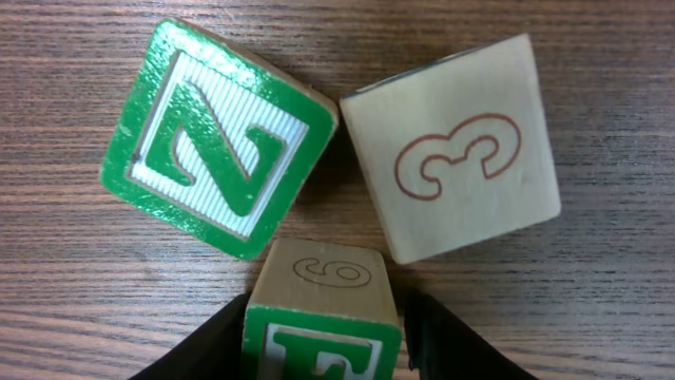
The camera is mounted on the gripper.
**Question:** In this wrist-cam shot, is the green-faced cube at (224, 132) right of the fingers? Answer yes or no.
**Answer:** No.

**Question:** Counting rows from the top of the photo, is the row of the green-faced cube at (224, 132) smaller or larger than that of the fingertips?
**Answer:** Smaller.

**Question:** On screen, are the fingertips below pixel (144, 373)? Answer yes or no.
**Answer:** No.

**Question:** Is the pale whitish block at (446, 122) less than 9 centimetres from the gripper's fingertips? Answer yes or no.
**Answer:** Yes.

